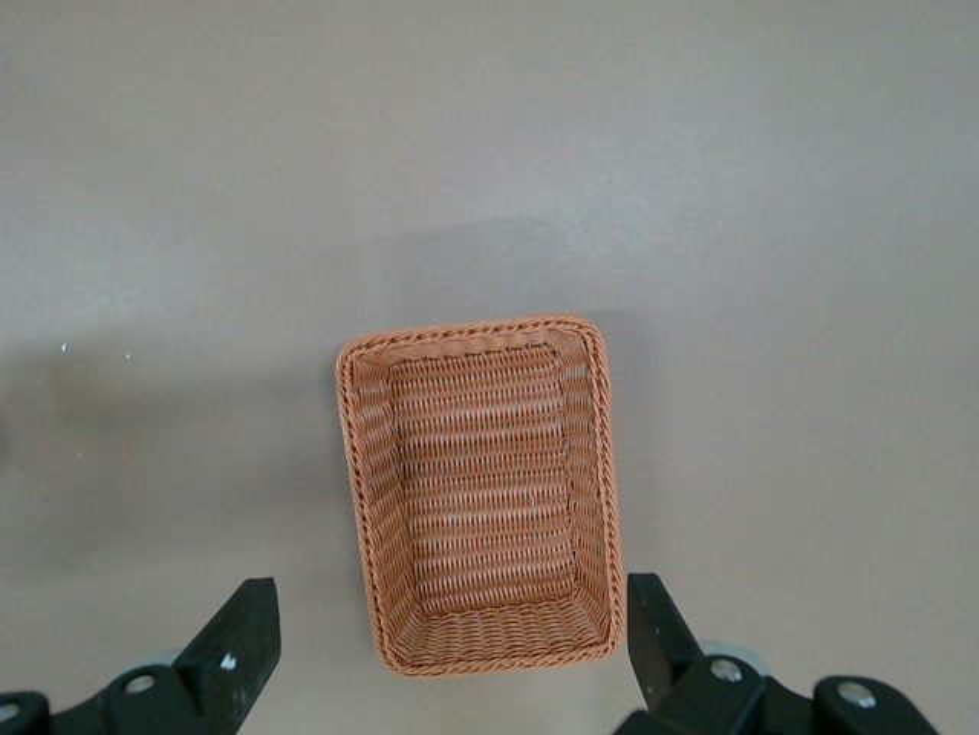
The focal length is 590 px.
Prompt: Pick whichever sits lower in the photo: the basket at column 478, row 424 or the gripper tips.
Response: the gripper tips

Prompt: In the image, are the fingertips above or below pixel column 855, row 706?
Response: above

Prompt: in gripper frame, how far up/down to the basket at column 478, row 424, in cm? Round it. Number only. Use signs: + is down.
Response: 4

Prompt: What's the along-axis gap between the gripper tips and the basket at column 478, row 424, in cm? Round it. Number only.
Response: 43

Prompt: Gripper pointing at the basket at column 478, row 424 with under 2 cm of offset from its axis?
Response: no

